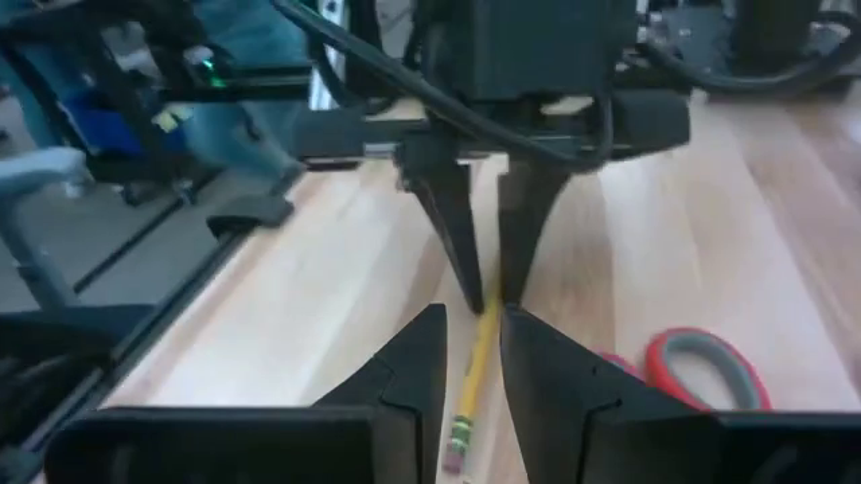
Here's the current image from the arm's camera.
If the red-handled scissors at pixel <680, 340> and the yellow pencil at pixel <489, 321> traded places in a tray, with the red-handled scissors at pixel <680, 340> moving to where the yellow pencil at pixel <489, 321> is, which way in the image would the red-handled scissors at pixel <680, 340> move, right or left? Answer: left
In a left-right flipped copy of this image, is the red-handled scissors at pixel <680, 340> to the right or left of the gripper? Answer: left
